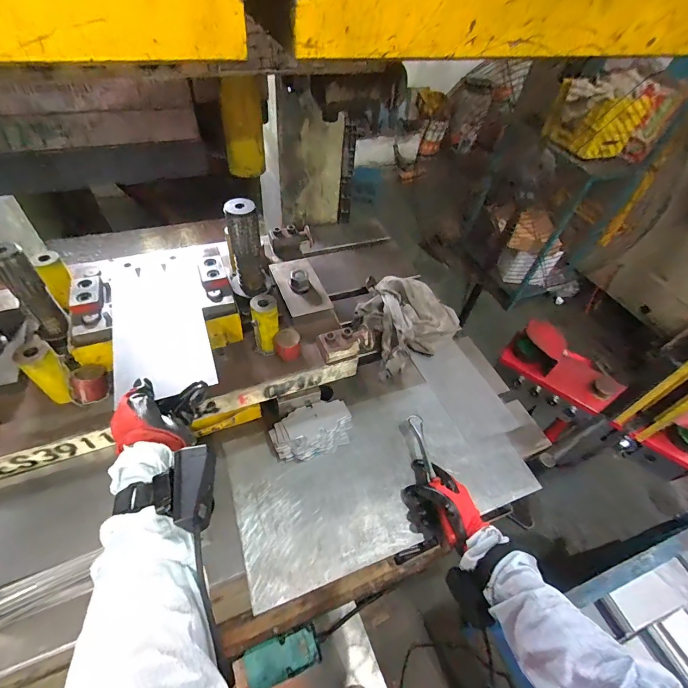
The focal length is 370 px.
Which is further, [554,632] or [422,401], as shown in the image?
[422,401]

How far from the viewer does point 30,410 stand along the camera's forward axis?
51.4 centimetres

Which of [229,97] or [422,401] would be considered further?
[422,401]

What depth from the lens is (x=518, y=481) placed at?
64.5cm

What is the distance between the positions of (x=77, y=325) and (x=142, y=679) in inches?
17.42

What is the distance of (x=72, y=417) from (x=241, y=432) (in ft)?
0.843

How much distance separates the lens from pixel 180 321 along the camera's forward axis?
1.769 feet

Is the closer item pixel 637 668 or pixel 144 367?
pixel 637 668

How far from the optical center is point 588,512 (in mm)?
1590

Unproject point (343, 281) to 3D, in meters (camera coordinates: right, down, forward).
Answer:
(-0.002, -0.163, 0.965)

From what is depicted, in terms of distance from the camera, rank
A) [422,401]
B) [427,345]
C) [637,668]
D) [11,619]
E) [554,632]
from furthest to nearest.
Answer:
[427,345] → [422,401] → [11,619] → [554,632] → [637,668]

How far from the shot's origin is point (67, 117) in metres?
0.338

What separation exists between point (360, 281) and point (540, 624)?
75.7 centimetres

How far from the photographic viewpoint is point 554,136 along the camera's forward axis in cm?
210.8

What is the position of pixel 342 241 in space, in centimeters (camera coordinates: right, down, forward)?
(-0.4, -31.5, 112.6)

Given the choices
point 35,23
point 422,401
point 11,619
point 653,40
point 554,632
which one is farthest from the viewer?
point 422,401

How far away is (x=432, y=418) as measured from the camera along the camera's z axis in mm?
720

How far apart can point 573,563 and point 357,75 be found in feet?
6.427

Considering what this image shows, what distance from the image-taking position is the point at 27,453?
0.497 metres

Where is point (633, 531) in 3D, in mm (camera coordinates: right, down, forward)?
(1191, 769, 1512)

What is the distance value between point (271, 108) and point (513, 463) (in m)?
0.933

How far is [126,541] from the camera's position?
0.302 meters

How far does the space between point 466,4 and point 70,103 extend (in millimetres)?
344
